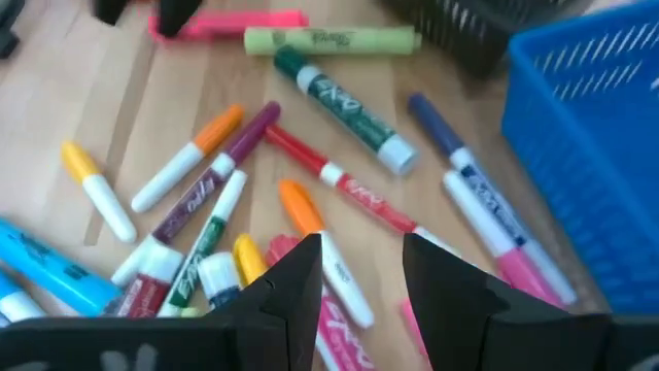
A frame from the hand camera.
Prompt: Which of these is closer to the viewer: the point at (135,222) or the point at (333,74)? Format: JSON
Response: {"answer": "point at (135,222)"}

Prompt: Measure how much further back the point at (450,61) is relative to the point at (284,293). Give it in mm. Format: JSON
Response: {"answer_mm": 158}

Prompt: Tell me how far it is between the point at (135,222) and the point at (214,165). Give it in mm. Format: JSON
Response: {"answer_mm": 57}

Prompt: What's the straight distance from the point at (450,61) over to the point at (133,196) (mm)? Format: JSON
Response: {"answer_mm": 221}

